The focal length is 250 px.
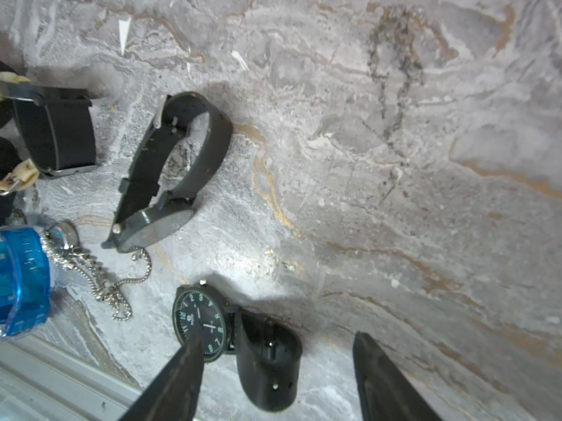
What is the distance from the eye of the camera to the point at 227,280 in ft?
0.475

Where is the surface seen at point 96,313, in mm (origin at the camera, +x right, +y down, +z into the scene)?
(-140, 73, 189)

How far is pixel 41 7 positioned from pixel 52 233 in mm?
153

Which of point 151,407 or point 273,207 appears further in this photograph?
point 273,207

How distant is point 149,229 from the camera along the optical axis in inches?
4.78

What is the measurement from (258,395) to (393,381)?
6.4 cm

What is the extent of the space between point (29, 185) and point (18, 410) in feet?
0.710

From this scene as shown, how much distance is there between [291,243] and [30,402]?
0.304 m

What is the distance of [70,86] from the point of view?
175 millimetres

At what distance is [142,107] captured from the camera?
0.154 metres

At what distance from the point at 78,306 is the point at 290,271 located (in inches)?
7.12

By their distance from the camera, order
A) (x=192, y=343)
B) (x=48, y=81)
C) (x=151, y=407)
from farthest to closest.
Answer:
(x=48, y=81)
(x=192, y=343)
(x=151, y=407)

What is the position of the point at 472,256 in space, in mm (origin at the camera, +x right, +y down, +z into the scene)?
(78, 17, 102)

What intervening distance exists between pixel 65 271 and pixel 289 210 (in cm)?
19.3

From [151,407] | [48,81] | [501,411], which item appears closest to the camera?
[151,407]

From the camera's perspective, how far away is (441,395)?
111mm

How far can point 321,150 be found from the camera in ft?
0.389

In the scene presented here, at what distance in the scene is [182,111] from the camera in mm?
130

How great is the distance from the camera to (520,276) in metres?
0.097

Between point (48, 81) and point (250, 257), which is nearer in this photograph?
point (250, 257)

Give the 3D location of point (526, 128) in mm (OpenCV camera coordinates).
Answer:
(91, -28, 92)

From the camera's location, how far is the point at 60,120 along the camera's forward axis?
140mm

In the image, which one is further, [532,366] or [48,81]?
[48,81]
